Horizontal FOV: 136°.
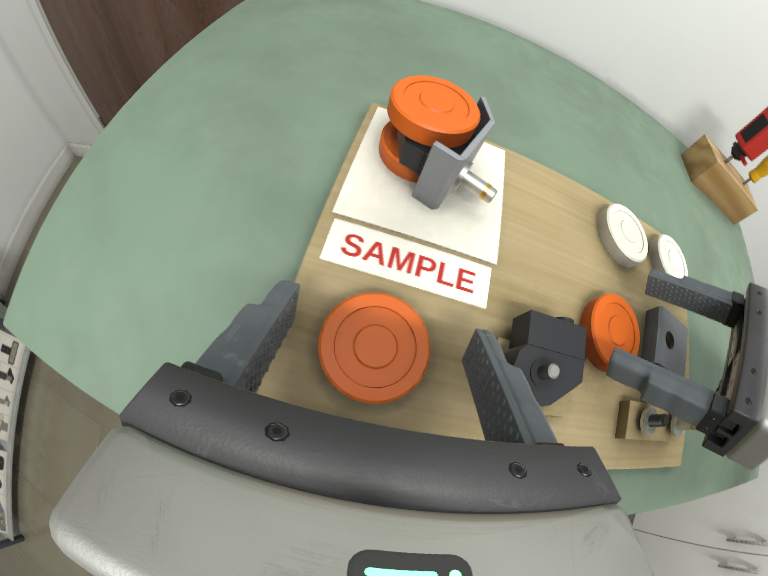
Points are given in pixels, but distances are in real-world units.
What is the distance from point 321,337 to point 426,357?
0.185 feet

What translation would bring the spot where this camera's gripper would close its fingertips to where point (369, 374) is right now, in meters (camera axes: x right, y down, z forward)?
(-0.008, 0.027, 0.011)

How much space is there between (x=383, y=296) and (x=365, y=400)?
5.7cm

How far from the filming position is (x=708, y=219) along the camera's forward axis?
1.095ft

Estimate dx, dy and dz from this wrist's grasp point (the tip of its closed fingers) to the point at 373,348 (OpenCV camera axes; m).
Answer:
(-0.006, 0.014, 0.014)

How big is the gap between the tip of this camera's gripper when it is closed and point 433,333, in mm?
50

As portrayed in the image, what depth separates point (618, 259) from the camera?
0.764ft

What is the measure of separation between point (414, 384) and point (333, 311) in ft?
0.189

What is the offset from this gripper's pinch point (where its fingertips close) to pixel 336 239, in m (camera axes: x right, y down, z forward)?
(-0.030, -0.048, 0.048)

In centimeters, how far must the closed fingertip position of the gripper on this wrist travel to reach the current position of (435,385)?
5.7

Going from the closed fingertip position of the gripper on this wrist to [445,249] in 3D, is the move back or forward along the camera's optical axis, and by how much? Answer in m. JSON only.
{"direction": "forward", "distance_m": 0.059}

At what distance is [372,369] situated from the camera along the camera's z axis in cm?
16.4

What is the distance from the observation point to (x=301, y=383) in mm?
169

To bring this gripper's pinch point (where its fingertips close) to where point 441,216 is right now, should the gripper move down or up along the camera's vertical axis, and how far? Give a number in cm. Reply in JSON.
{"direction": "up", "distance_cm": 6.6}

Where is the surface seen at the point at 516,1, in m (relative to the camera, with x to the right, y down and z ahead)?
(0.210, -0.453, 0.337)

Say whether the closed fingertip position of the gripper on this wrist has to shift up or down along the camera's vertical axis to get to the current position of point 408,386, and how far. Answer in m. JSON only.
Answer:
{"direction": "down", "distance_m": 0.034}

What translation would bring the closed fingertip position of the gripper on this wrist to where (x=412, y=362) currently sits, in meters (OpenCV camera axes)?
(0.015, 0.022, 0.016)

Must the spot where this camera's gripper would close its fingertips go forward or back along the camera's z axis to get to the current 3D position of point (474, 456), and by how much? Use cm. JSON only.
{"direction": "back", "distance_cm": 9.2}

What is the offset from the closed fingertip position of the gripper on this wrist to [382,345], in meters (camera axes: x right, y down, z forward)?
(-0.001, 0.013, 0.016)

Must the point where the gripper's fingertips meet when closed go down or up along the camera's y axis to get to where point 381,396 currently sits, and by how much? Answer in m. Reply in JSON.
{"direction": "down", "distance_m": 0.038}
